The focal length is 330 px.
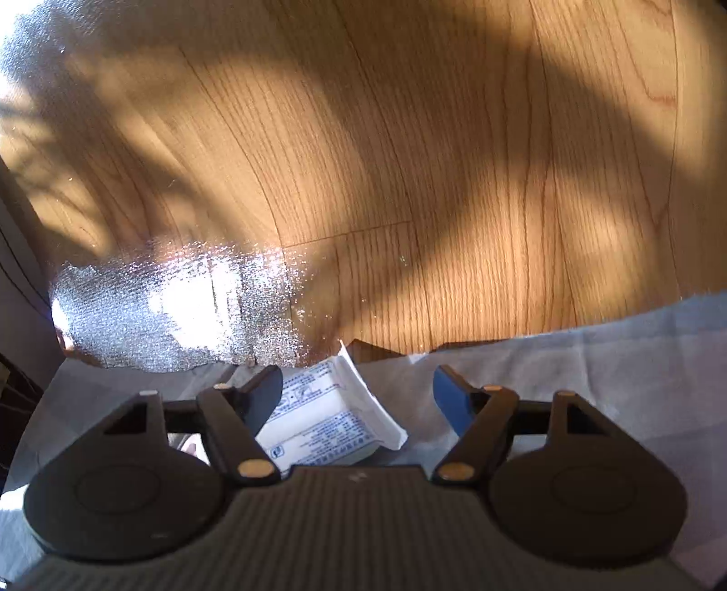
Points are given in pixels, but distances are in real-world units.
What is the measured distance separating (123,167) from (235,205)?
0.110 meters

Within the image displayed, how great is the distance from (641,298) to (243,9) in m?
0.288

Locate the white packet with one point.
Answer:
(318, 418)

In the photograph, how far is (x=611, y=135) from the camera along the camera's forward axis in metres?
0.134

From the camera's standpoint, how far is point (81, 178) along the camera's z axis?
22.7 cm

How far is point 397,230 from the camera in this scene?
8.16 inches

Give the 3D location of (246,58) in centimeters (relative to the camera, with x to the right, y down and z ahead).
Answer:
(-5.8, -12.6, 14.5)

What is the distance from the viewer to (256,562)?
0.112ft

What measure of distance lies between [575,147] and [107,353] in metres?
0.469

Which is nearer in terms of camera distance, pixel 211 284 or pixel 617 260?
pixel 617 260

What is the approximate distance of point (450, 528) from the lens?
0.041m

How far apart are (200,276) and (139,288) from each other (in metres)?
0.086

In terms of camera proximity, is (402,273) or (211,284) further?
(211,284)

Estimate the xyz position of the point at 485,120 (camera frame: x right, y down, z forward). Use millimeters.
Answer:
(69, -90, 152)

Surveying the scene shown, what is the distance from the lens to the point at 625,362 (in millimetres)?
134

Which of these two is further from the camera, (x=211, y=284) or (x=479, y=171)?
(x=211, y=284)

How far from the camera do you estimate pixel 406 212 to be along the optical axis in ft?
0.661

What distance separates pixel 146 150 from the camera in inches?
7.86

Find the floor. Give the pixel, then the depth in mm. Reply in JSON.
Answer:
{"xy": [409, 182], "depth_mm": 188}
